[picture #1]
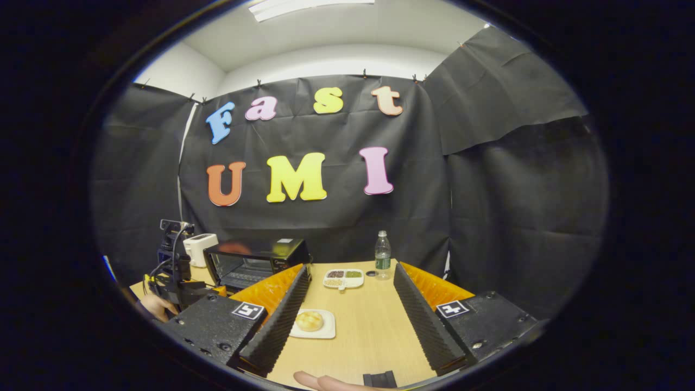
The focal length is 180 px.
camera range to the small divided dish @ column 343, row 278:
634 millimetres
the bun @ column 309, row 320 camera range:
313 millimetres
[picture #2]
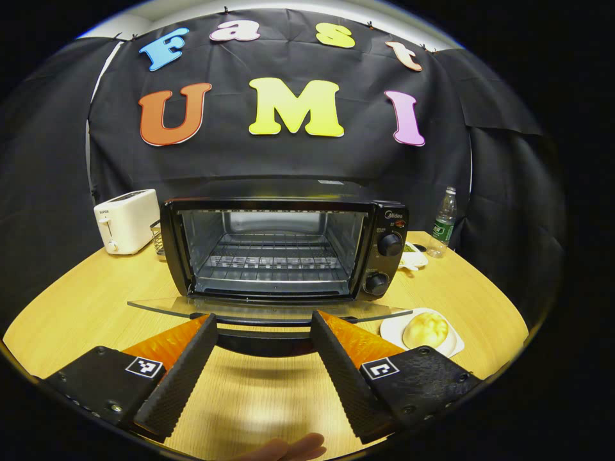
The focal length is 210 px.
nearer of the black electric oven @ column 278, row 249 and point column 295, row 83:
The black electric oven @ column 278, row 249
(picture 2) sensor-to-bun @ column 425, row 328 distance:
211 millimetres
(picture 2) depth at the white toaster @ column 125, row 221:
331 millimetres
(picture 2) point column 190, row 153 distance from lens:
563 millimetres
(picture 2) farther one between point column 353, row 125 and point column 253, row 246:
Point column 353, row 125
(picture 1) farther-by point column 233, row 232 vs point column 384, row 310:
499 millimetres
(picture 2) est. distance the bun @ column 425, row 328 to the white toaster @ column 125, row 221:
616 millimetres
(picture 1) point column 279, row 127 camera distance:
946 millimetres
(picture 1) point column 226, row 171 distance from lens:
907 millimetres
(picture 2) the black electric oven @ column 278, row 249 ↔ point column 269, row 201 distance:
206 millimetres
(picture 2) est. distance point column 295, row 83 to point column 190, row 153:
473 millimetres
